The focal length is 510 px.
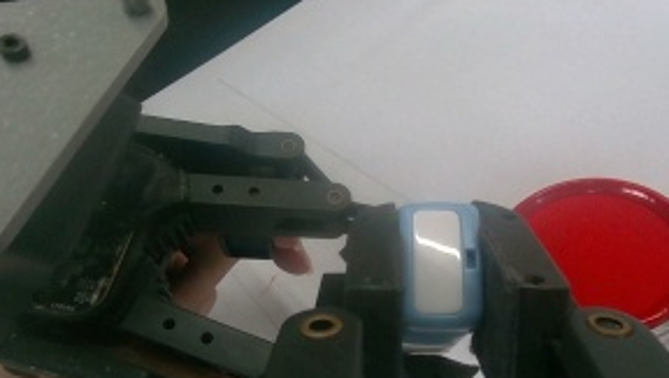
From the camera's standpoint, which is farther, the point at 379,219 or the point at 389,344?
the point at 379,219

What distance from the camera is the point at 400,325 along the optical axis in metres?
0.07

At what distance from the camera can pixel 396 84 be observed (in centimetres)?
34.9

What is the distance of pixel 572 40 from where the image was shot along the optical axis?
0.31m

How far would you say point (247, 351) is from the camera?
0.415 feet

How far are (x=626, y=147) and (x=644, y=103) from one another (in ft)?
0.11

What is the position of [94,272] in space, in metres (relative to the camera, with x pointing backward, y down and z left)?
(-0.132, 0.021, 0.059)

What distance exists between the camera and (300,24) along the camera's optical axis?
473 millimetres

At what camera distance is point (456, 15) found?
385 mm

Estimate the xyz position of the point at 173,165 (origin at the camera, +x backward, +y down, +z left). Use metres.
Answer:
(-0.157, -0.007, 0.048)

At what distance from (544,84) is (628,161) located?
8.1cm

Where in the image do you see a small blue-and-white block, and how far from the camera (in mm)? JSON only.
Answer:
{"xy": [433, 272], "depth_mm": 88}

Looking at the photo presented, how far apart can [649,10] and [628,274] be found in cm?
21.2

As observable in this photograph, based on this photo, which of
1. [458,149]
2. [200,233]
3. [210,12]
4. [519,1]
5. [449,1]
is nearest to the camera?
[200,233]

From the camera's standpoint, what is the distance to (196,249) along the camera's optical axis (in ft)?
0.58

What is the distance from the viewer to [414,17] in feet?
1.33

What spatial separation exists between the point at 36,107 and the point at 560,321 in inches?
4.04

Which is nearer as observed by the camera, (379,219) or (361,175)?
(379,219)
